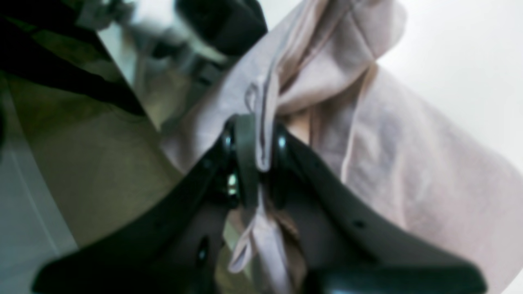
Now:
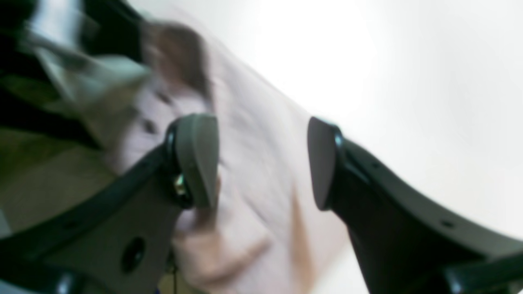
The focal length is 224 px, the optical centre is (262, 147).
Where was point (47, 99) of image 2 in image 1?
[87, 59]
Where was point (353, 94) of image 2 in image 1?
[472, 91]
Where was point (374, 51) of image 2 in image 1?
[512, 35]
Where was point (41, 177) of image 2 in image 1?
[82, 136]
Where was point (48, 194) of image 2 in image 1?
[88, 152]
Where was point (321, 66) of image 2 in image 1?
[433, 49]
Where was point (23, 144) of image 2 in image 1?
[66, 103]
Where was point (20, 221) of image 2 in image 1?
[64, 175]
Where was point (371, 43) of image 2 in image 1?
[510, 23]
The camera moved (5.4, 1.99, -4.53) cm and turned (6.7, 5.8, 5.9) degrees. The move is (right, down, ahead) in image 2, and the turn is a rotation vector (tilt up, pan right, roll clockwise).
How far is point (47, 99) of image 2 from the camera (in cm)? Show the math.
In image 1: (87, 59)
Lens distortion: small
Without the rotation = (87, 59) rotated by (-6.7, -5.8, -5.9) degrees = (47, 102)
Shift in y = 102 - 99 = 3 px, too small to triangulate
Depth ≈ 103.6 cm
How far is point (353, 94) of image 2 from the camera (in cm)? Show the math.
In image 1: (472, 91)
Lens distortion: small
Without the rotation = (472, 91) rotated by (-6.7, -5.8, -5.9) degrees = (424, 104)
Shift in x = 424 - 353 = 71 px
Pixels from centre = 424 - 262 = 162 px
Depth = (focal length * move right - pixels from centre * move ahead) / shift = (224 * 5.4 - 162 * (-4.53)) / 71 = (1209.6 - (-733.86)) / 71 = 1943.46 / 71 = 27.4 cm
